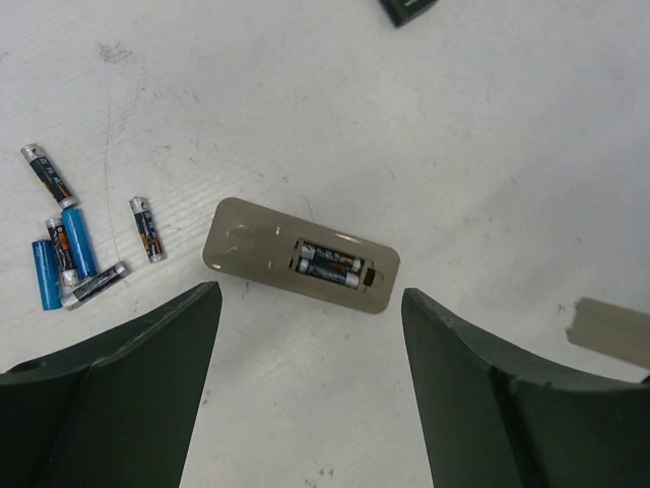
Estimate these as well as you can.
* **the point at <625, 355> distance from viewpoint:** 18 centimeters.
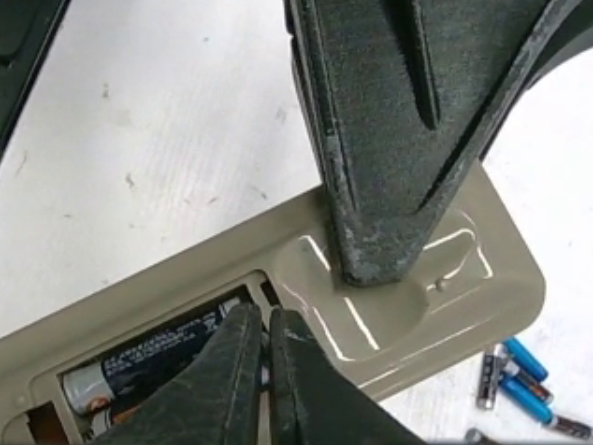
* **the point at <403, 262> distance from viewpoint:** 15 centimeters.
